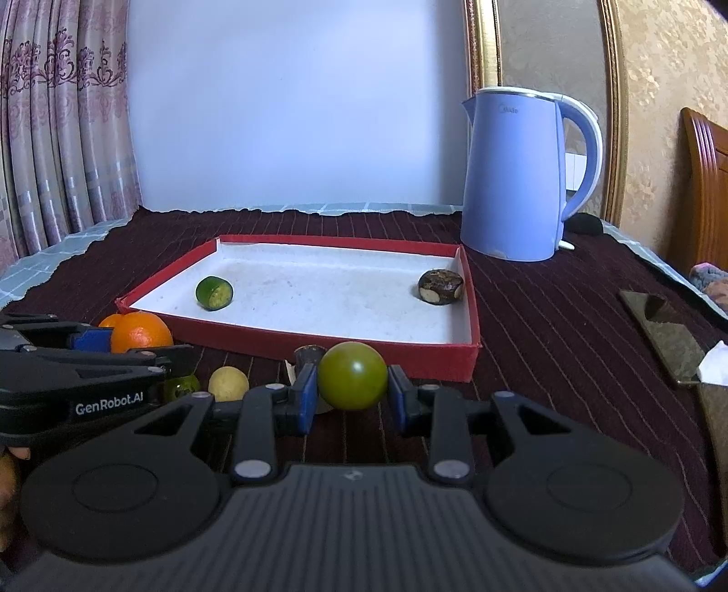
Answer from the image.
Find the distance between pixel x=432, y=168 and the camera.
86.4 centimeters or so.
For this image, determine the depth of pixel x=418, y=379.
23.2 centimeters or so.
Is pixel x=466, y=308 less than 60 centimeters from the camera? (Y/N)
Y
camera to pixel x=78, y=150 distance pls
Looks like 81.6 centimeters.
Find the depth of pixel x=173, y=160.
Looks like 105.6 centimeters.
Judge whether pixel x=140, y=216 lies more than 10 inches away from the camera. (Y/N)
Y
